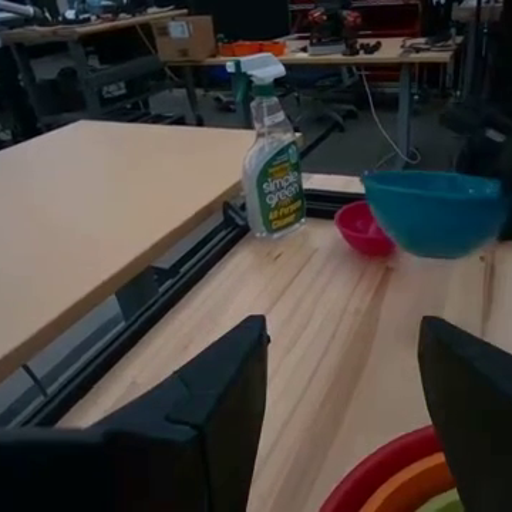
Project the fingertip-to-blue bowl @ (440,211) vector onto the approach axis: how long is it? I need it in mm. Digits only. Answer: 273
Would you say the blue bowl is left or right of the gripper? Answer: right
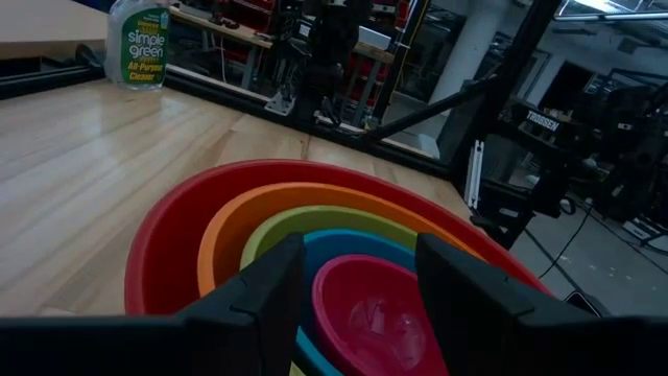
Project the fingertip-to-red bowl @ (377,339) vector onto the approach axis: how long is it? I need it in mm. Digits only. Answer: 93
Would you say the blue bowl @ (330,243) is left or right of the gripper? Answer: left
